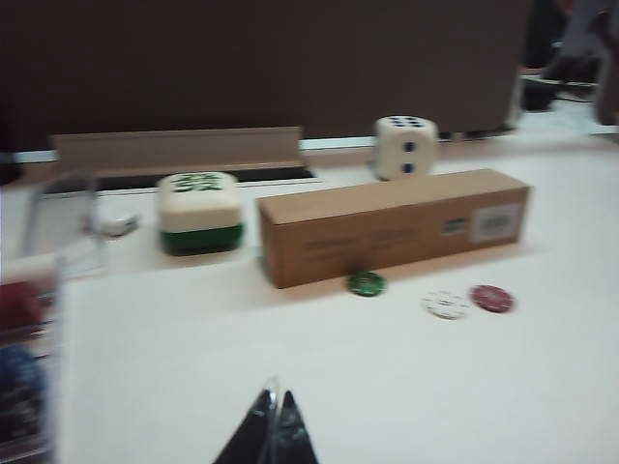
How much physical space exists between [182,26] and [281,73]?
0.518 ft

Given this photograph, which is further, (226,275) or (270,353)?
(226,275)

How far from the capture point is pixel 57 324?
1.170 feet

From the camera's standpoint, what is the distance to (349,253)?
0.42m

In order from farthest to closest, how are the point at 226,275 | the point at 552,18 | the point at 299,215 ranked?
1. the point at 552,18
2. the point at 226,275
3. the point at 299,215

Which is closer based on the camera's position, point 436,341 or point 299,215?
point 436,341

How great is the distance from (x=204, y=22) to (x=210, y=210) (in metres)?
0.35

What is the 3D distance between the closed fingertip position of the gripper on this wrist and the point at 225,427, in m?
0.21

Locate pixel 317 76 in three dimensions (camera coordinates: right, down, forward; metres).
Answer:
(0.000, -0.254, 0.713)

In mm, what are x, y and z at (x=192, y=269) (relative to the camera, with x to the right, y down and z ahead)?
(-123, 36, 434)

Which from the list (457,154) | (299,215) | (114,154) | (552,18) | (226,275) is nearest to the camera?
(299,215)

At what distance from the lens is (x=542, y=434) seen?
278 millimetres

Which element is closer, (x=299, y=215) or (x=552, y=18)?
(x=299, y=215)

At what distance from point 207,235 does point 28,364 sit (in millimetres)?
199

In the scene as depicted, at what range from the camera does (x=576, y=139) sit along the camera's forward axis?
0.87m

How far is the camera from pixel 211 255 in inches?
18.00

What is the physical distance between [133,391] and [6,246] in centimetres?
27.9

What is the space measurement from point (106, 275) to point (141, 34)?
37.9cm

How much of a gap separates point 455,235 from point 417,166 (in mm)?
205

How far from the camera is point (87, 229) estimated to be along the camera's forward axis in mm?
499

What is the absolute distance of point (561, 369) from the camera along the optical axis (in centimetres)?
32.7

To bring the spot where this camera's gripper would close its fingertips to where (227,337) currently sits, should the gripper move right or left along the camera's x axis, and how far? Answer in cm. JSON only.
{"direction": "left", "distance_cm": 6.2}

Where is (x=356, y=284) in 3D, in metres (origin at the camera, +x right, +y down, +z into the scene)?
(0.037, 0.049, 0.415)

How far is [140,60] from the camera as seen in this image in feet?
2.09

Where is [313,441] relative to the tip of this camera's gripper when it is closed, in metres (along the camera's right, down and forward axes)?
(0.007, 0.090, 0.175)

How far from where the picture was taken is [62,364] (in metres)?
0.32

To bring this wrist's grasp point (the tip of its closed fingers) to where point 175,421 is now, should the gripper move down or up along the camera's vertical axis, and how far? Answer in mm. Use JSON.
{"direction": "down", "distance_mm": 82}
